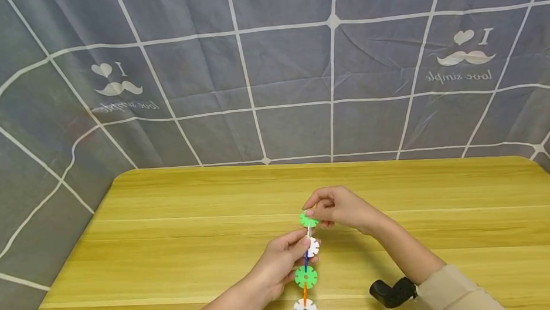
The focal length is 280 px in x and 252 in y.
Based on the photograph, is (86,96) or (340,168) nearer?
(86,96)

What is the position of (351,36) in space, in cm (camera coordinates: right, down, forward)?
(12.7, -21.8, 45.0)

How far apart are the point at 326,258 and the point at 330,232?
0.166ft

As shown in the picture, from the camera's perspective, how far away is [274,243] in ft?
1.363

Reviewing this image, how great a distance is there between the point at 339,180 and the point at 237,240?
26.2 cm

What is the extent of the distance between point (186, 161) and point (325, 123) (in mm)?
338

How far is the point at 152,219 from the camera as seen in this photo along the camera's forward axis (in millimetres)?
571

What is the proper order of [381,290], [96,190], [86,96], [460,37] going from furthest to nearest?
[96,190] → [86,96] → [460,37] → [381,290]

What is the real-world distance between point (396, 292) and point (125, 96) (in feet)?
1.882

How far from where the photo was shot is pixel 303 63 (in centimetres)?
48.7

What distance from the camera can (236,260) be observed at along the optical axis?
1.644ft

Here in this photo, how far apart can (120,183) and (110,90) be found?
0.252 metres

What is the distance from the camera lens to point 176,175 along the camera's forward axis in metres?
0.662

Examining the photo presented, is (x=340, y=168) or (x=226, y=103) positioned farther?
(x=340, y=168)

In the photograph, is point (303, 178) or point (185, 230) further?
point (303, 178)

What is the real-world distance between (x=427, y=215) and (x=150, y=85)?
0.596 meters

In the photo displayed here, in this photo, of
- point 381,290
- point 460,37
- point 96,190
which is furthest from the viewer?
point 96,190

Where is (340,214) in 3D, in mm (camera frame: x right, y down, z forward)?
(95, 96, 406)

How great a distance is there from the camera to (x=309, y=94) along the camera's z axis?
531 millimetres

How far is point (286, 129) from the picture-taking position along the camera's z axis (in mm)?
598

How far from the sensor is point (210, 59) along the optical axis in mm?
475

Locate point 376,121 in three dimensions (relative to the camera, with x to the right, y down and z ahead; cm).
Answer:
(21.4, -8.0, 58.0)

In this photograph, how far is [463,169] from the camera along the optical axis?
62.4 centimetres
